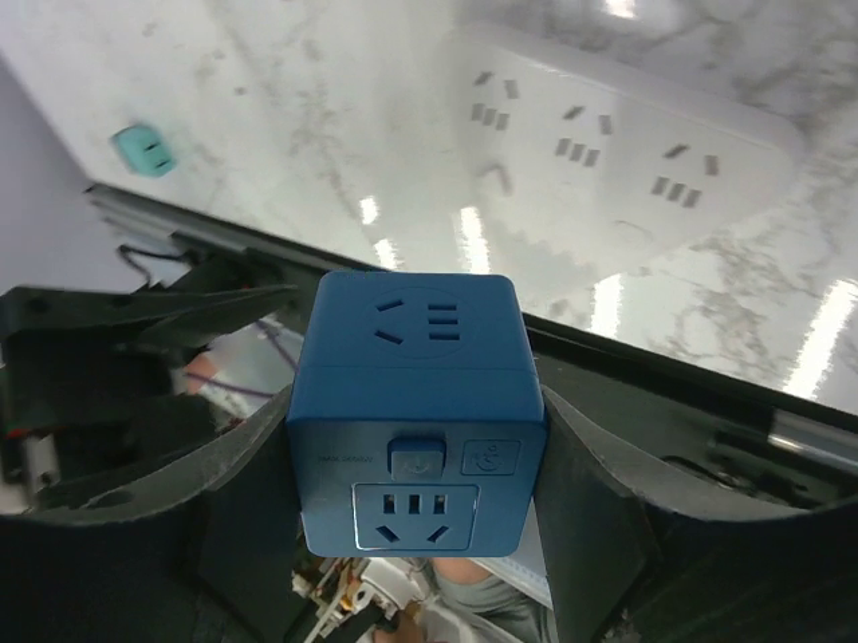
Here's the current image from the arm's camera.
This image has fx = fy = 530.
<question>Which should a helper touch first if told to work through the objects from left to right in this photo, the blue plug cube at <416, 421> or the white power strip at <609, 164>? Format: JSON</question>
<answer>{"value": "the blue plug cube"}</answer>
<question>Which way does the white power strip travel if it's shoved inward, toward the photo's middle, left or right? Format: JSON</question>
<answer>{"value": "left"}</answer>
<question>In a depth visualization where nearer surfaces are drawn brighter, which would appear brighter, the white power strip or the blue plug cube at <416, 421>? Format: JSON</question>
<answer>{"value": "the blue plug cube"}</answer>
<question>If they were exactly equal in size, which would fill more of the frame: the blue plug cube at <416, 421> or the white power strip? Format: JSON</question>
<answer>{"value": "the blue plug cube"}</answer>
